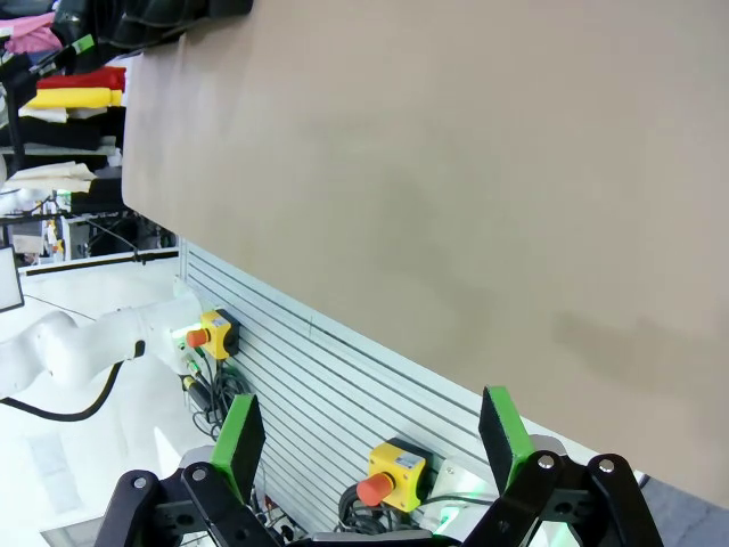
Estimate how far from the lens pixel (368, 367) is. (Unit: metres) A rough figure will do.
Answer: Roughly 0.61 m
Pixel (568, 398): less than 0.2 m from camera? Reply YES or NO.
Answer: NO
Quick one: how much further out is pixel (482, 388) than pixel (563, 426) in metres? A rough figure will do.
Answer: Roughly 0.05 m
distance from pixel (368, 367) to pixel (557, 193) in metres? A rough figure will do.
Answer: Roughly 0.41 m
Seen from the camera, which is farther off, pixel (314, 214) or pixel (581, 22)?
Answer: Pixel (314, 214)
